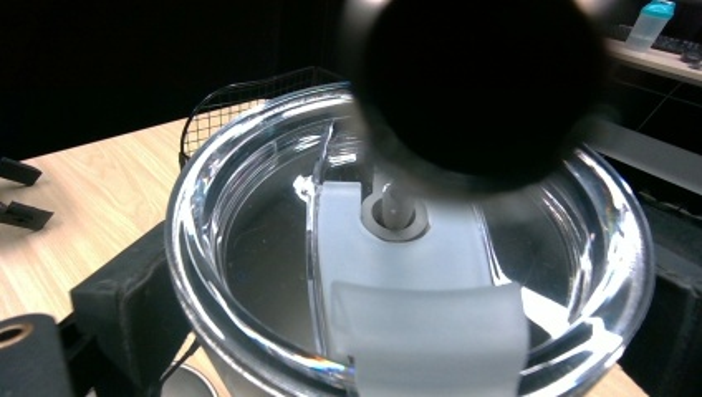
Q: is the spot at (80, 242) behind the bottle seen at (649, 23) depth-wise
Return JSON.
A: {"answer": false}
